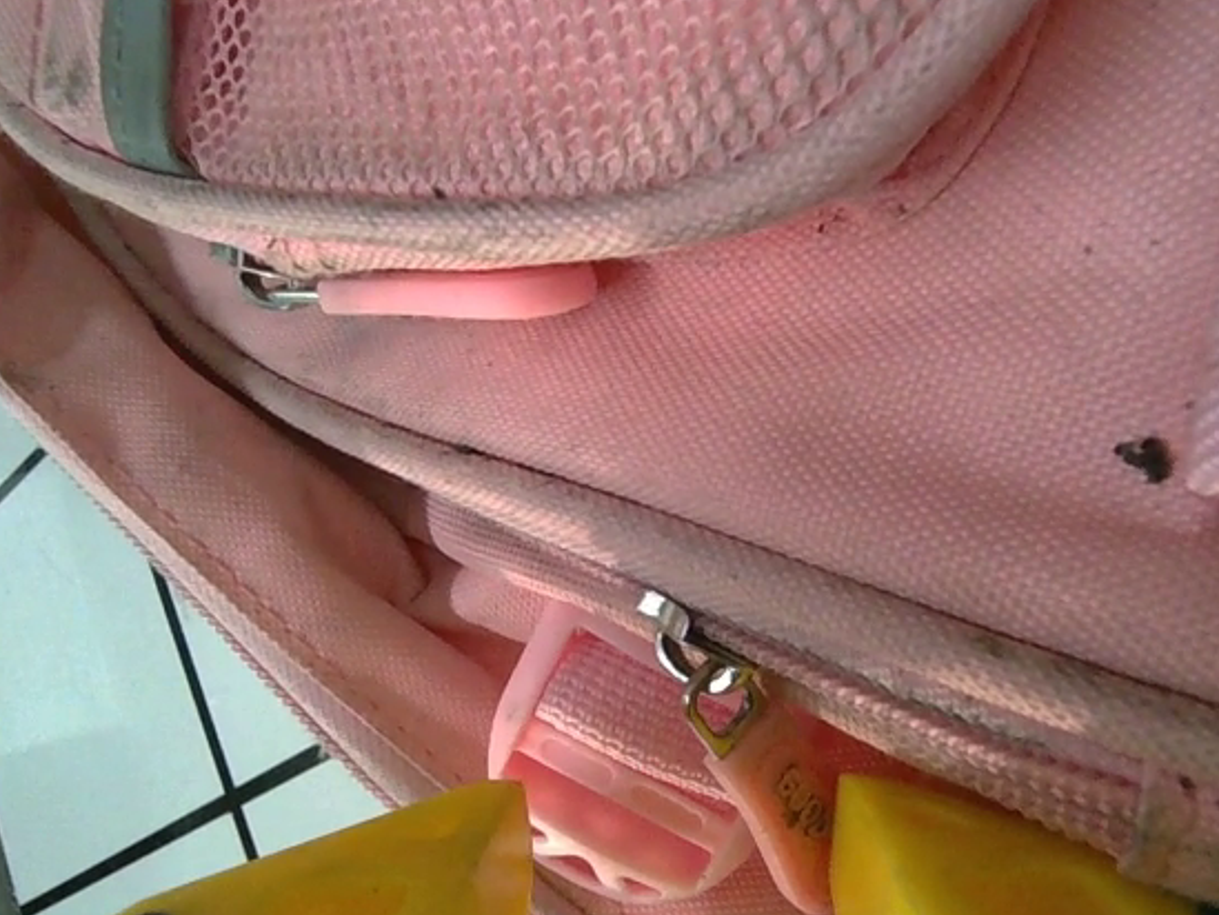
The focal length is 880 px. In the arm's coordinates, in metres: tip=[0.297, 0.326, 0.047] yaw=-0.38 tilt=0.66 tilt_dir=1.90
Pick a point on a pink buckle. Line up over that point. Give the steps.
Pink buckle: pixel (618, 829)
Going straight down, the gripper lands at: (678, 824)
Error right in the image ≈ -0.002 m
Error up in the image ≈ 0.002 m
Image right, in the arm's axes = (cos(yaw), sin(yaw)) = (cos(-0.38), sin(-0.38)) = (0.929, -0.371)
Image up, in the arm's axes = (-sin(yaw), cos(yaw)) = (0.371, 0.929)
Move = error right * image right + error up * image up = -0.002 * (0.929, -0.371) + 0.002 * (0.371, 0.929) = (-0.001, 0.003) m
New position = tip + move = (0.297, 0.326) + (-0.001, 0.003) = (0.296, 0.329) m
Length of the move = sqrt((-0.001)^2 + 0.003^2) = 0.003 m
Already lined up (within 0.02 m)? 0.003 < 0.02, so yes
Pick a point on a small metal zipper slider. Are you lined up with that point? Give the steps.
Small metal zipper slider: pixel (760, 758)
Going straight down, the gripper lands at: (678, 824)
Error right in the image ≈ 0.014 m
Error up in the image ≈ 0.011 m
Image right, in the arm's axes = (cos(yaw), sin(yaw)) = (cos(-0.38), sin(-0.38)) = (0.929, -0.371)
Image up, in the arm's axes = (-sin(yaw), cos(yaw)) = (0.371, 0.929)
Move = error right * image right + error up * image up = 0.014 * (0.929, -0.371) + 0.011 * (0.371, 0.929) = (0.017, 0.005) m
New position = tip + move = (0.297, 0.326) + (0.017, 0.005) = (0.314, 0.331) m
Length of the move = sqrt(0.017^2 + 0.005^2) = 0.018 m
Lined up (within 0.02 m)? 0.018 < 0.02, so yes
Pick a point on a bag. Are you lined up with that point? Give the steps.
Bag: pixel (929, 389)
Going straight down, the gripper lands at: (678, 824)
Error right in the image ≈ 0.029 m
Error up in the image ≈ 0.043 m
Image right, in the arm's axes = (cos(yaw), sin(yaw)) = (cos(-0.38), sin(-0.38)) = (0.929, -0.371)
Image up, in the arm's axes = (-sin(yaw), cos(yaw)) = (0.371, 0.929)
Move = error right * image right + error up * image up = 0.029 * (0.929, -0.371) + 0.043 * (0.371, 0.929) = (0.043, 0.029) m
New position = tip + move = (0.297, 0.326) + (0.043, 0.029) = (0.340, 0.355) m
Length of the move = sqrt(0.043^2 + 0.029^2) = 0.052 m
Lined up (within 0.02 m)? 0.052 >= 0.02, so no
